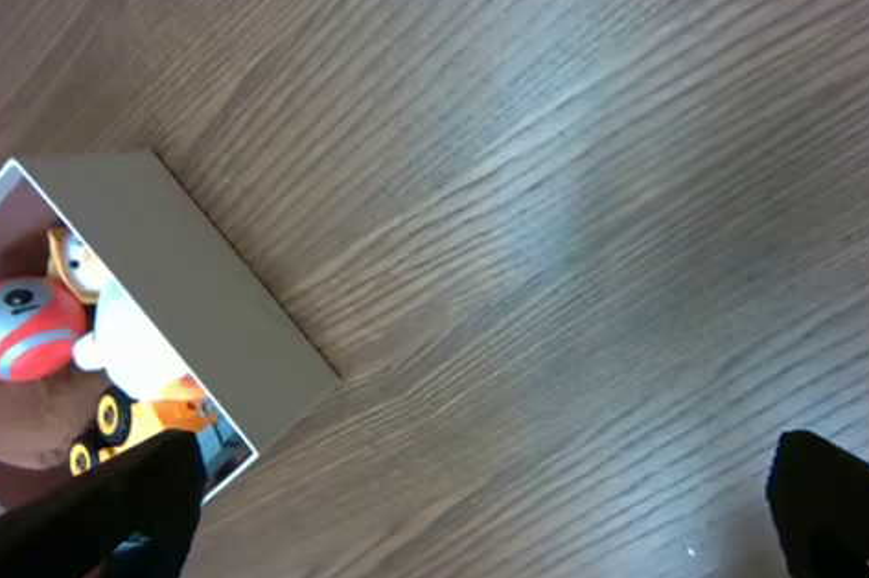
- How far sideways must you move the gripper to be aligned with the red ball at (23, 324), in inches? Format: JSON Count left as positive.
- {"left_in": 9.8}
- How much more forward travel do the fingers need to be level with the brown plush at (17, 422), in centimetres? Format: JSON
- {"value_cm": 20.0}
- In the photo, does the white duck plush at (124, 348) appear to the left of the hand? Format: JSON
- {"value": true}
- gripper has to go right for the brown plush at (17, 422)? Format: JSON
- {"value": false}
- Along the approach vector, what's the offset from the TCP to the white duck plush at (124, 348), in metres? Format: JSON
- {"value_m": 0.200}
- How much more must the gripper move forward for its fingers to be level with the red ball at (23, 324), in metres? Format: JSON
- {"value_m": 0.202}
